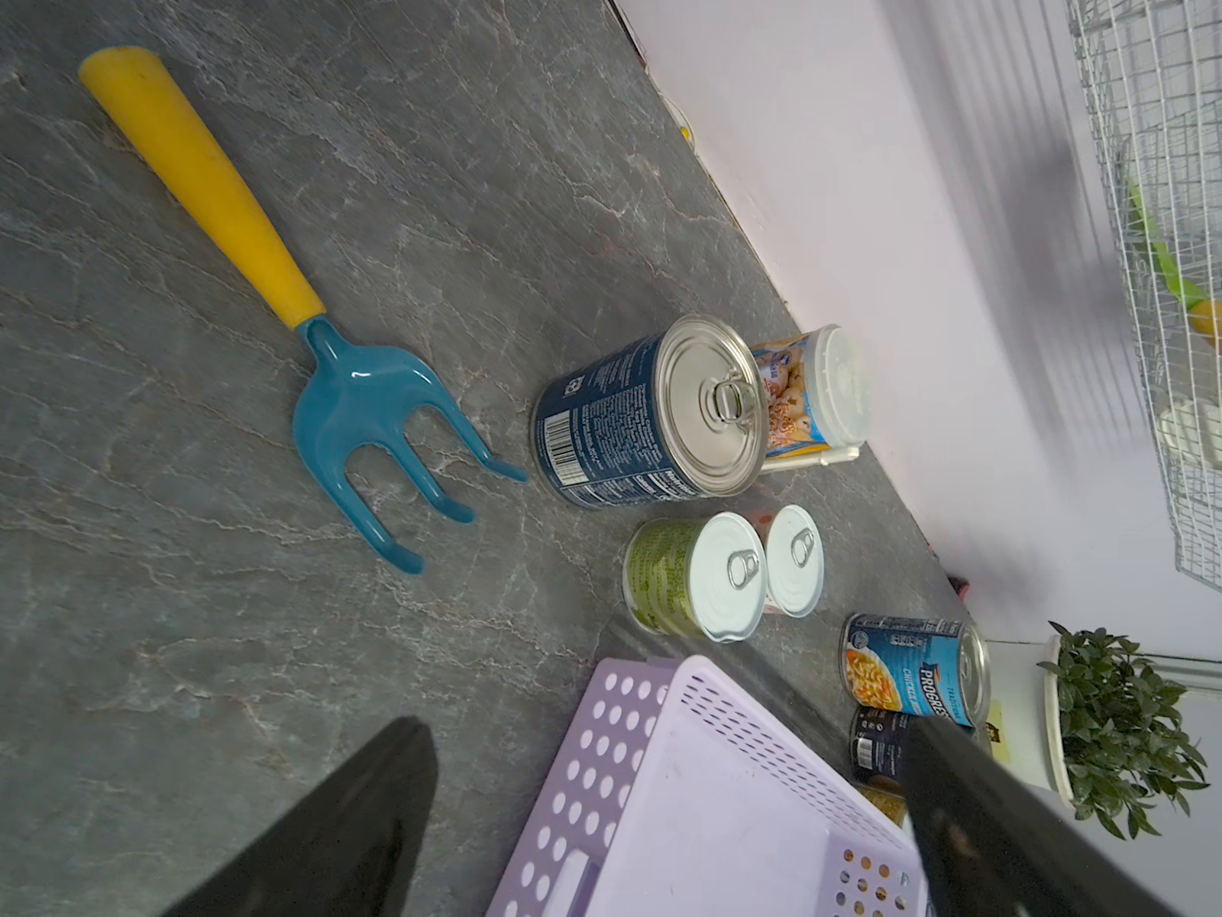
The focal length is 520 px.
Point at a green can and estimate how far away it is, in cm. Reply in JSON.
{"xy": [691, 562], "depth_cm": 29.9}
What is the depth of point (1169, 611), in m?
0.688
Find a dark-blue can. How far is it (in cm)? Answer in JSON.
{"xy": [651, 425], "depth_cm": 23.0}
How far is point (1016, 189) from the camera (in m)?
0.419
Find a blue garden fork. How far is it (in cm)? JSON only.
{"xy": [371, 387], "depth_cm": 23.9}
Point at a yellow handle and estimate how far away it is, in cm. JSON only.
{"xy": [127, 78], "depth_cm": 18.5}
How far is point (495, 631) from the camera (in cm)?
27.5
